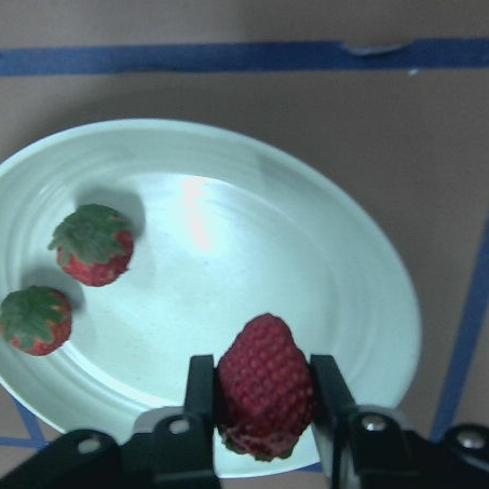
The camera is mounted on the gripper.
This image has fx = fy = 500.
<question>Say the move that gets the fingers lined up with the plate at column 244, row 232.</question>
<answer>left 0.006 m, then up 0.038 m</answer>
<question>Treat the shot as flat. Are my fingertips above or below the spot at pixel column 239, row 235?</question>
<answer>below</answer>
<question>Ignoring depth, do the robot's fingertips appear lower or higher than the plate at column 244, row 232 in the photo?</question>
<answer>lower</answer>
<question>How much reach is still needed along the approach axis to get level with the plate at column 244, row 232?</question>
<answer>0.056 m</answer>
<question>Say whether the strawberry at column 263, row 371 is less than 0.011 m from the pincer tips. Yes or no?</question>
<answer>no</answer>
